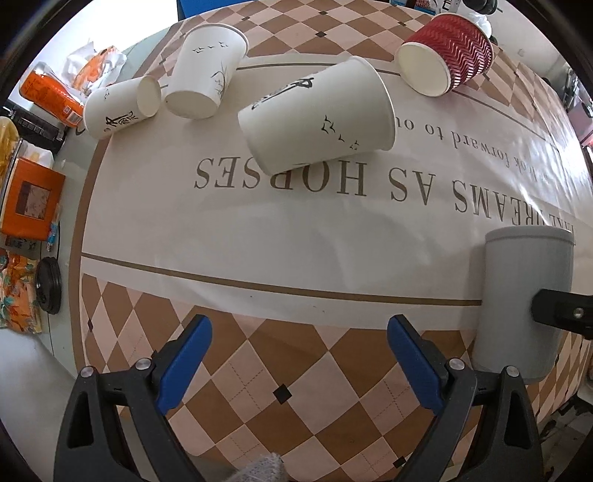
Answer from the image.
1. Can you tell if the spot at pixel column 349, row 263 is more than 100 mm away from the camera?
Yes.
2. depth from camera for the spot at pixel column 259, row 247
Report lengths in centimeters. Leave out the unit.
16.5
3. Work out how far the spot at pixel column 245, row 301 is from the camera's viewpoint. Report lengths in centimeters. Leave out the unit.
16.2
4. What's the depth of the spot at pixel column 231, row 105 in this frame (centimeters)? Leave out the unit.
18.2
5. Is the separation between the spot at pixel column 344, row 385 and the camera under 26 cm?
Yes.
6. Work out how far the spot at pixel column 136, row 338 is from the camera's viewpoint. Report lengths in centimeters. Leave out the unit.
16.8
